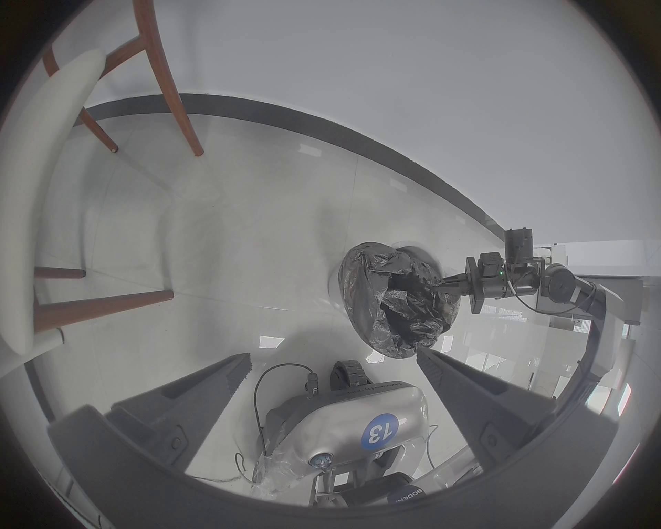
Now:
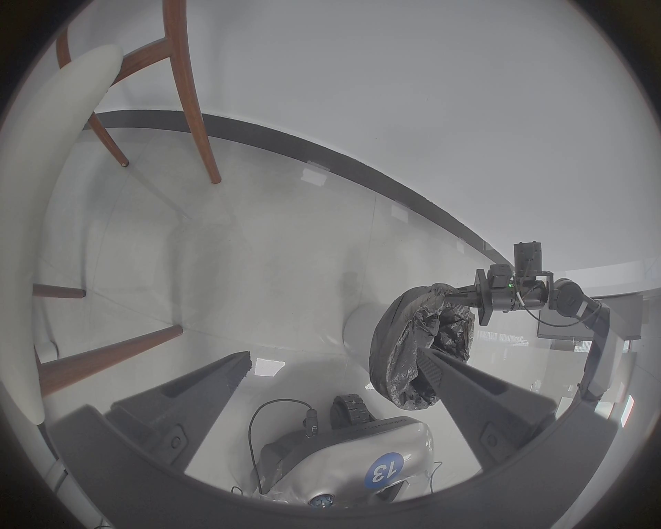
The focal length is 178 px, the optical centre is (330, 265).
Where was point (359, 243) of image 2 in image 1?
[341, 204]
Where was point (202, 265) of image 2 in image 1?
[190, 232]
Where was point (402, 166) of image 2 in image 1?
[380, 126]
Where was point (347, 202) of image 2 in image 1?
[328, 165]
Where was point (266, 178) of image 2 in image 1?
[247, 147]
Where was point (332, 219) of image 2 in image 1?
[313, 181]
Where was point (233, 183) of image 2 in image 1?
[215, 154]
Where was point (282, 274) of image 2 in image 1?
[265, 236]
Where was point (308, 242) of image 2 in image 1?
[289, 205]
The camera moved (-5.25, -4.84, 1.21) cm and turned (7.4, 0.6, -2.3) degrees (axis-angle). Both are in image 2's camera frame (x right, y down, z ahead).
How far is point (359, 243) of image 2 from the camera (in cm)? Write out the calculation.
In image 1: (341, 204)
Lens distortion: small
With the camera's turn undone = (341, 204) rotated by (-7.4, -0.6, 2.3) degrees = (341, 229)
Shift in x = 341 - 359 = -18 px
Pixels from centre = 341 - 330 = 11 px
Depth = (focal length · move right - pixels from centre · move ahead) / shift = (178 · (-5.25) - 11 · 1.21) / (-18) = (-934.5 - 13.31) / (-18) = -947.81 / (-18) = 52.7 cm
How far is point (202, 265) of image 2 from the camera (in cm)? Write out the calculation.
In image 1: (190, 232)
Lens distortion: too large to triangulate
Estimated depth ≈ 37.7 cm
